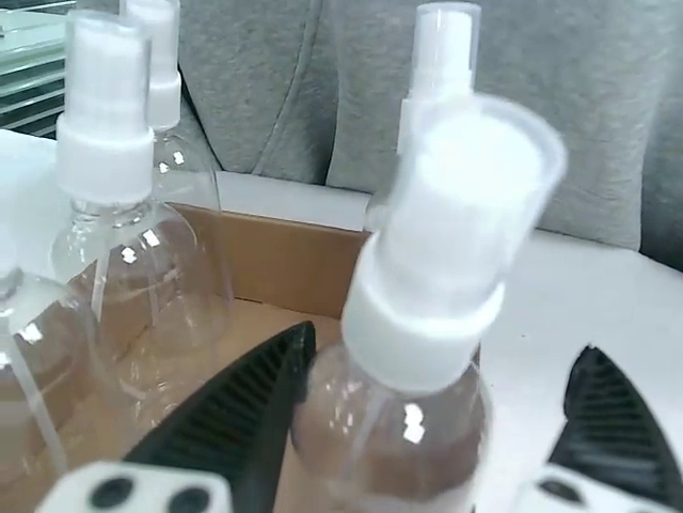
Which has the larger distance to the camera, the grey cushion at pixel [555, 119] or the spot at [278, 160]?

The spot at [278, 160].

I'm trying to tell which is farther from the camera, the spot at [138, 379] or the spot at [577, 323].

The spot at [577, 323].

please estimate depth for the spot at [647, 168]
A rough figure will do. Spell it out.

Three hundred fourteen millimetres.

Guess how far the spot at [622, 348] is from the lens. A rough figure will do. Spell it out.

Two hundred eighty-four millimetres.

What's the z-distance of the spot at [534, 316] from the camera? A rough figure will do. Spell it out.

Three hundred three millimetres.

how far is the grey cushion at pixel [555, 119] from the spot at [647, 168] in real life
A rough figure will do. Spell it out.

Seventy-three millimetres.

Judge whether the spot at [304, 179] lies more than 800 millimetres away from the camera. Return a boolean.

False

